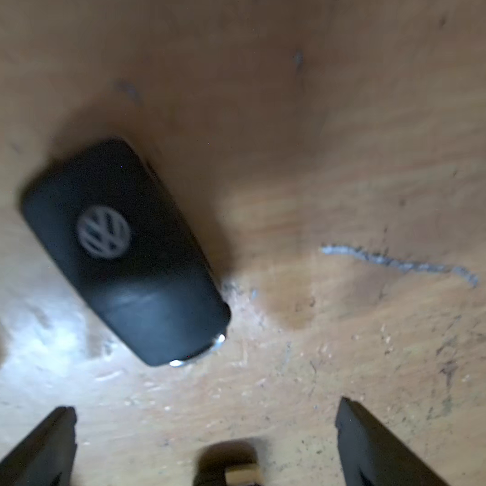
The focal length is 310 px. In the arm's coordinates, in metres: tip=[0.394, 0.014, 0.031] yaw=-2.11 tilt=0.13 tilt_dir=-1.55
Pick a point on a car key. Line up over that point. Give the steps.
Car key: at (125, 250)
Spot straight below the gripper: (194, 368)
Gap right in the picture ≈ -0.019 m
Gap up in the picture ≈ 0.053 m
Picture right, in the arm's axes = (cos(yaw), sin(yaw)) = (cos(-2.11), sin(-2.11)) = (-0.513, -0.858)
Picture up, in the arm's axes = (-sin(yaw), cos(yaw)) = (0.858, -0.513)
Move = gap right × picture right + gap up × picture up = -0.019 × (-0.513, -0.858) + 0.053 × (0.858, -0.513) = (0.055, -0.011) m
Target = tip + move = (0.394, 0.014) + (0.055, -0.011) = (0.449, 0.003) m
Distance to move = √(0.055² + (-0.011)²) = 0.056 m
Lined up already (within 0.02 m)? 0.056 ≥ 0.02, so no
